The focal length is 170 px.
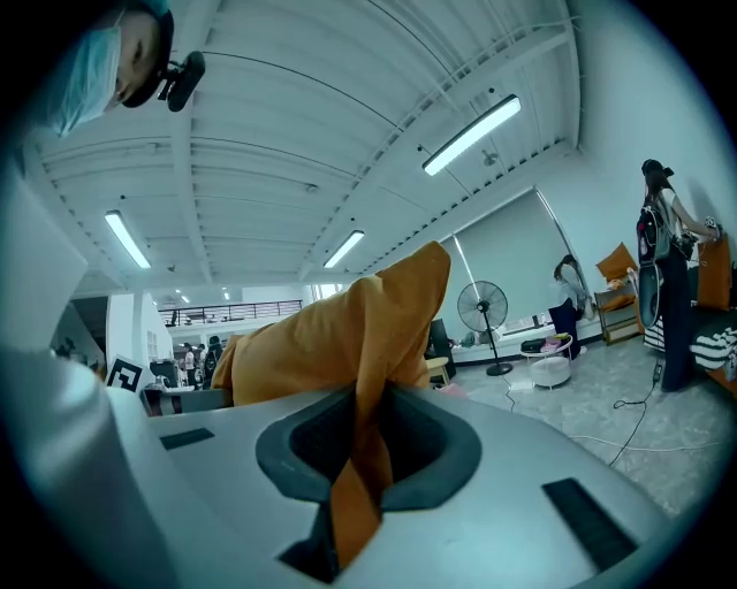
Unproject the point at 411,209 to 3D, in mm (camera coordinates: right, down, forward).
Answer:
(702, -1516, 2831)

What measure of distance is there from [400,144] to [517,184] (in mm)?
2255

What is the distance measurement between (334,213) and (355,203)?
1.419 feet

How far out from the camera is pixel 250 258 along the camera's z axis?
9.376ft

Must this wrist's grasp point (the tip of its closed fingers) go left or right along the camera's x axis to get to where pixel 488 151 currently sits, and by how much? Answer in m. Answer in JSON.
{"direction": "right", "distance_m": 1.526}

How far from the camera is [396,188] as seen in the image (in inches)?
88.18

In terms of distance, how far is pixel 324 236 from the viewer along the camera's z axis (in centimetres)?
283.9

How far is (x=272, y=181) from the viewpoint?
1591 millimetres

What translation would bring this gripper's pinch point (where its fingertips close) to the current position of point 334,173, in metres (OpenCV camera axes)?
(-0.430, -1.494, 1.655)

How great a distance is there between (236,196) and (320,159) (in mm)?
1085

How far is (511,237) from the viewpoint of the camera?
8.046 feet

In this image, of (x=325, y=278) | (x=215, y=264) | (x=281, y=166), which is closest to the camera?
(x=281, y=166)

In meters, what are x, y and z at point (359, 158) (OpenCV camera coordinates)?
(-0.134, -1.550, 1.645)

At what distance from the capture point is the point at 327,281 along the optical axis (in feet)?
14.726

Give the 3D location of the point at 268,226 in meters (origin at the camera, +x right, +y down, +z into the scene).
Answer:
(-1.533, -1.042, 2.262)

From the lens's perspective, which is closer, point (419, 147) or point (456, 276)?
point (419, 147)

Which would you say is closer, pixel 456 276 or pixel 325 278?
pixel 456 276

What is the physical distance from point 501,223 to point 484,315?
171.2 centimetres

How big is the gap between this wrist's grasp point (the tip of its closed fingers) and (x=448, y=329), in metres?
3.844

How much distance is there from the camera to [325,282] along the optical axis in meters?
4.450

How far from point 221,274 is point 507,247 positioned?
5.502 meters

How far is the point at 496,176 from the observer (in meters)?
2.208

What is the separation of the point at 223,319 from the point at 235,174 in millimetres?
5570

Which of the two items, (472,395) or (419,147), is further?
(472,395)

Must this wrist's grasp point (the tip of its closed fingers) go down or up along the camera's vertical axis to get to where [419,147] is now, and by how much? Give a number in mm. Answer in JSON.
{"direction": "up", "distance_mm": 1785}

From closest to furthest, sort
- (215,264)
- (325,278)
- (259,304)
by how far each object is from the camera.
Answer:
(215,264) → (325,278) → (259,304)

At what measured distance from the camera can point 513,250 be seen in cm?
246.8
